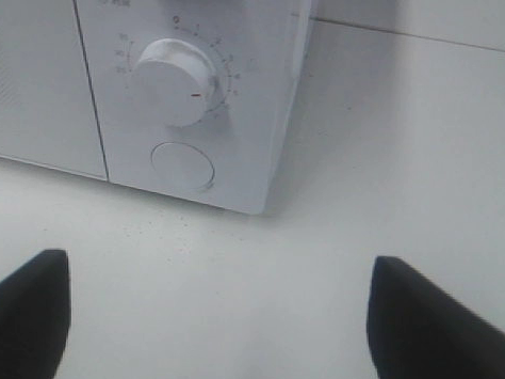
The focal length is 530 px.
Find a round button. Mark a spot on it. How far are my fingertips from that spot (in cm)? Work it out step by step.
Where the fingertips would meet: pixel (226, 289), depth ≈ 12.0 cm
Round button: pixel (183, 168), depth ≈ 28.3 cm
Ahead = object depth - fingertip depth = 28.3 - 12.0 = 16.3 cm
Right of the fingertips ≈ -2.2 cm
Down from the fingertips ≈ -2.2 cm
Distance = √(ahead² + right² + down²) = √(16.3² + (-2.2)² + (-2.2)²) = 16.6 cm
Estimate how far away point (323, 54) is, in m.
0.44
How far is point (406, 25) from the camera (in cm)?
47.7
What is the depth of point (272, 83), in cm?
23.1
